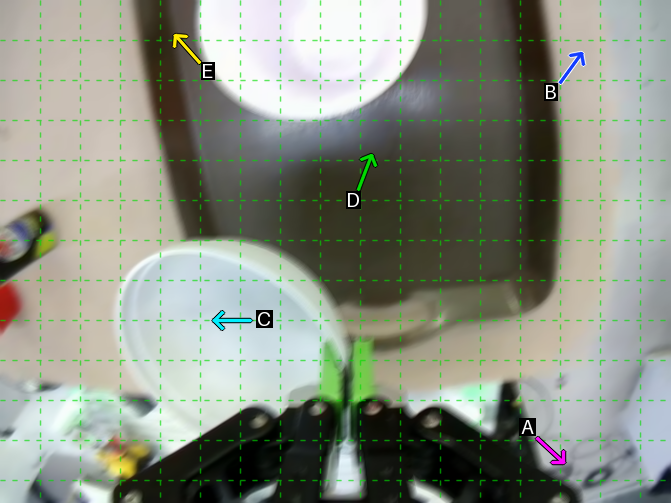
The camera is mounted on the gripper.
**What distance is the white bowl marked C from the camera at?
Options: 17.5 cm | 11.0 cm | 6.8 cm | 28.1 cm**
17.5 cm

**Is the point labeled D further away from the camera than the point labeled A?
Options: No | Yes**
No

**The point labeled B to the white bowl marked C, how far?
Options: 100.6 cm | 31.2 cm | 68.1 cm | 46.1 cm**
31.2 cm

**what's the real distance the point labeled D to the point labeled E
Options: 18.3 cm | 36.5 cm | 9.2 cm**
18.3 cm

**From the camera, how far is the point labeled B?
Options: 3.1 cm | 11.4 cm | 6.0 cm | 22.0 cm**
22.0 cm

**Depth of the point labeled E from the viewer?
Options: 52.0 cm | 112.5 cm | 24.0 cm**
24.0 cm

